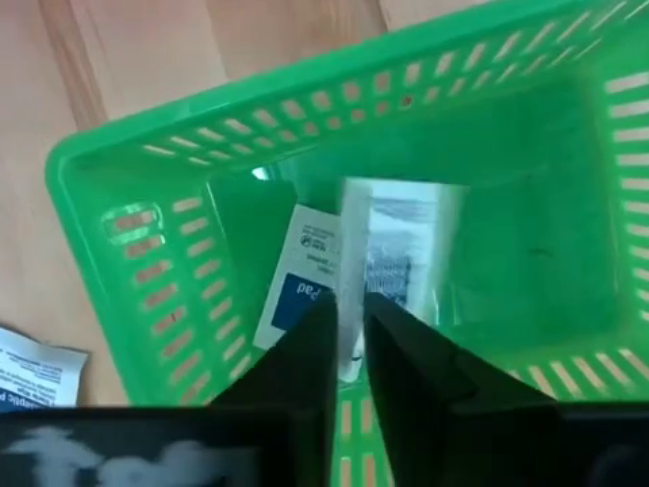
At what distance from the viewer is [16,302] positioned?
16.7 centimetres

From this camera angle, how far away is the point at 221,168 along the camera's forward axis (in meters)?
0.141

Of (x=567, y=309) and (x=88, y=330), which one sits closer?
(x=567, y=309)

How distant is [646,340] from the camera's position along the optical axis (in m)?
0.135

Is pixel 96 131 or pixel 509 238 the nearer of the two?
pixel 96 131

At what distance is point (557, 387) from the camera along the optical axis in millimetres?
136

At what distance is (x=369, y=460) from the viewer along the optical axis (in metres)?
0.127

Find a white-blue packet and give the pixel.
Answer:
(407, 250)

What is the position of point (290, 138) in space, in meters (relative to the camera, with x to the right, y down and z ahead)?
(-0.010, -0.031, 0.130)

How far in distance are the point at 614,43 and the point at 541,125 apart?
0.027m

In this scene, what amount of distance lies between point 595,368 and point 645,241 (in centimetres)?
4.1

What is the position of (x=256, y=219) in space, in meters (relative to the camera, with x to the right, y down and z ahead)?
(-0.023, -0.008, 0.148)

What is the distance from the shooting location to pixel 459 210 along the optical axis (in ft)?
0.466

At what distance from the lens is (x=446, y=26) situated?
0.270 ft

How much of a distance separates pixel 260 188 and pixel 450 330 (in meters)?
0.081

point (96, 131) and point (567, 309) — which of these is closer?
point (96, 131)

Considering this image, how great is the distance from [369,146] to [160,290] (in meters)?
0.076

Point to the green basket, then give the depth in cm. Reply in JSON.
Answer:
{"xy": [157, 149], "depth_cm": 10.4}

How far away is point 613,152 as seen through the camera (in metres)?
0.131
